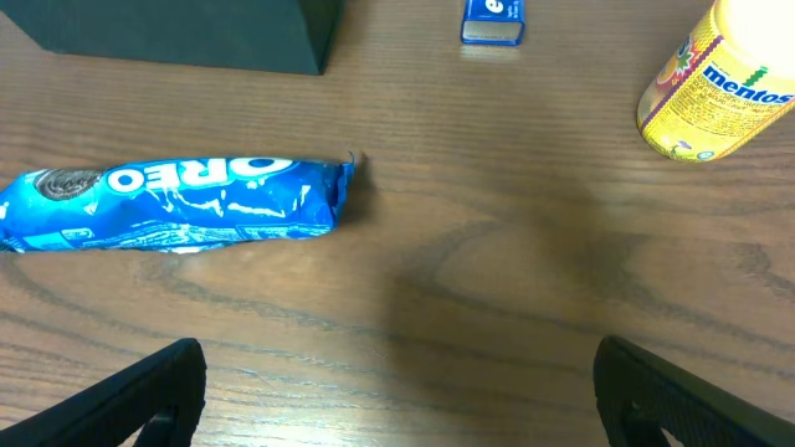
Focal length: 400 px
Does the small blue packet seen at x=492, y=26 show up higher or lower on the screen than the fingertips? Higher.
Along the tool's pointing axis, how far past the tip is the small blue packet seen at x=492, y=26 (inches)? Around 8.2 inches.
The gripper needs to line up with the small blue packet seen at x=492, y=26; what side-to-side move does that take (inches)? 2.4 inches right.
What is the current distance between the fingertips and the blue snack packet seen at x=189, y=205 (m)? Around 0.135 meters.
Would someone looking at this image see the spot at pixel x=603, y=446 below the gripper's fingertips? Yes.
